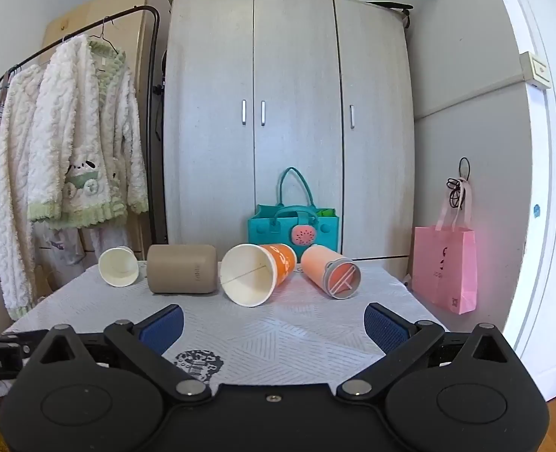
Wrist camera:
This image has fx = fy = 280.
[request] What is the distance between the camera and the white paper cup located at 118,266? No need to be exact. Use a full sentence.
[reply] The white paper cup located at 118,266 is at a depth of 430 mm.
[request] I'd like the distance from the camera to the tan tumbler located at 182,269. No need to be exact. Use a full sentence.
[reply] Looking through the camera, the tan tumbler located at 182,269 is about 384 mm away.
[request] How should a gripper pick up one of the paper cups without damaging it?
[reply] Close gently around its sides with light force, since a paper cup can crush easily.
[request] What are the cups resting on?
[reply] They are lying on a pale, patterned tabletop.
[request] How much farther from the camera is the teal felt bag located at 293,225 than the pink tumbler located at 330,276? No need to be exact. Use a full sentence.
[reply] The depth offset of the teal felt bag located at 293,225 relative to the pink tumbler located at 330,276 is 502 mm.
[request] The orange paper cup located at 255,274 is how far from the camera? No need to be exact. Use a full sentence.
[reply] Seen from the camera, the orange paper cup located at 255,274 lies at a depth of 394 mm.
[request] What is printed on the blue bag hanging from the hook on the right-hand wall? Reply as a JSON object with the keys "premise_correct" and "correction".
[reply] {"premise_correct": false, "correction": "The bag hanging on the right-hand wall is pink, not blue."}
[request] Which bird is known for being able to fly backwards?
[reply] The hummingbird
